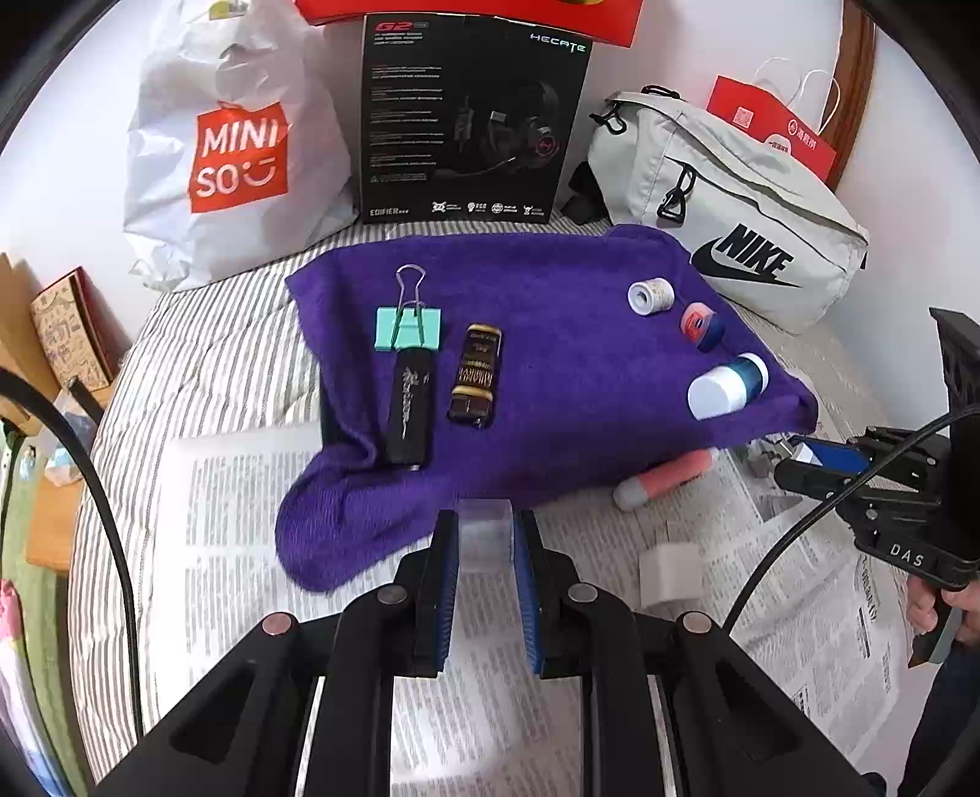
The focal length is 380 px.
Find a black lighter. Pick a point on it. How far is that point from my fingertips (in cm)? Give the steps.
Where the fingertips would meet: pixel (483, 523), depth: about 13.1 cm
Black lighter: pixel (474, 391), depth: about 21.2 cm
Forward = object depth - fingertip depth = 21.2 - 13.1 = 8.1 cm
Right of the fingertips: about -0.5 cm
Down from the fingertips: about -5.4 cm
Straight-line distance = sqrt(forward^2 + right^2 + down^2) = sqrt(8.1^2 + (-0.5)^2 + (-5.4)^2) = 9.7 cm
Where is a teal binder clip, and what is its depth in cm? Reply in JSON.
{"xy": [410, 325], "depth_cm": 23.3}
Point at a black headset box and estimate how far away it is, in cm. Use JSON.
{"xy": [467, 103], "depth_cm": 25.4}
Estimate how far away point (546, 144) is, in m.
0.30
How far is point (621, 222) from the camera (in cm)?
36.7
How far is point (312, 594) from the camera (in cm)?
15.1
